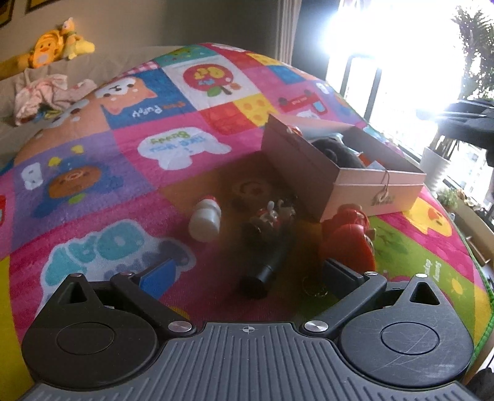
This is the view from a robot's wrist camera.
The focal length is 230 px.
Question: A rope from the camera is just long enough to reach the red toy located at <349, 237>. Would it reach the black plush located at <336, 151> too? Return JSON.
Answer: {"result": "no"}

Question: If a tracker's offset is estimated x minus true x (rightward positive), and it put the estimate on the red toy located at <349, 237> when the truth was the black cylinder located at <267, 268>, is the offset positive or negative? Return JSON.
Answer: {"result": "positive"}

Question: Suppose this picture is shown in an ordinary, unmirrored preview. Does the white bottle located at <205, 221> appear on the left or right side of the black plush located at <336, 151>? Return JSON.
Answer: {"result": "left"}

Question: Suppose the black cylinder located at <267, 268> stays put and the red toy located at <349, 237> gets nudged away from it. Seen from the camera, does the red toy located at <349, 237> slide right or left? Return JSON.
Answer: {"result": "right"}

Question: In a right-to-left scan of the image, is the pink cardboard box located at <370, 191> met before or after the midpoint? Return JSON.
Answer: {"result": "before"}

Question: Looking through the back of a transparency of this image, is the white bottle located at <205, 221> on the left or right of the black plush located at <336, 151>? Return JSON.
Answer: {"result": "right"}

